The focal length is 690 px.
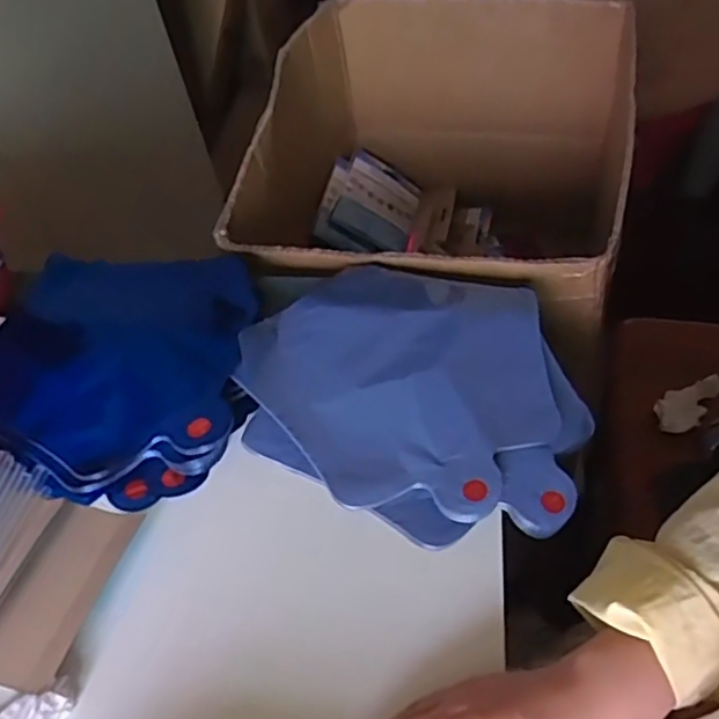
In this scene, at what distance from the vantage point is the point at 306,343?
536 mm

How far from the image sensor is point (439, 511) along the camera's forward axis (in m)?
0.439

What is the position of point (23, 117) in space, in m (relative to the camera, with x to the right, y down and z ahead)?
(-0.589, -0.425, 1.324)

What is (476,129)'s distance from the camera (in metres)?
1.095

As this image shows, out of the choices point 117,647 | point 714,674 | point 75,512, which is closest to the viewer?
point 714,674

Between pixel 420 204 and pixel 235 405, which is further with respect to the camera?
pixel 420 204

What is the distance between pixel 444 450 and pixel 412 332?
0.115 meters

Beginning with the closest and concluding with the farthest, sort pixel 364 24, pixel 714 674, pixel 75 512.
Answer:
pixel 714 674
pixel 75 512
pixel 364 24

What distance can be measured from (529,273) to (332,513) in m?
0.297

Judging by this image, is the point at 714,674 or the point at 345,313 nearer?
the point at 714,674

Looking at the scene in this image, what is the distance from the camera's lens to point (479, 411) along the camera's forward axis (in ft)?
1.553

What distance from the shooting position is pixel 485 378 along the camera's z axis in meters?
0.493

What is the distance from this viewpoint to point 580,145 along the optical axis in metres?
1.130

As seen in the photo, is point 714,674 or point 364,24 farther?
point 364,24

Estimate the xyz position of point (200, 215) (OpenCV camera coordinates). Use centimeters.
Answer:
(-32.6, -29.7, 150.9)

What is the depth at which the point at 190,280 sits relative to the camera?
613 millimetres

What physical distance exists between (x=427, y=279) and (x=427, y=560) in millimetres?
268

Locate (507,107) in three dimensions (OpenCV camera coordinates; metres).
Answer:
(0.231, -0.388, 1.080)

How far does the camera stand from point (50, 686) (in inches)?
15.30

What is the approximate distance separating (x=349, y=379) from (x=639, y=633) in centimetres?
26.5

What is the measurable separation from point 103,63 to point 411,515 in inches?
45.01

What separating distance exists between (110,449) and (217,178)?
3.477 feet

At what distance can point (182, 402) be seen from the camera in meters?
0.503
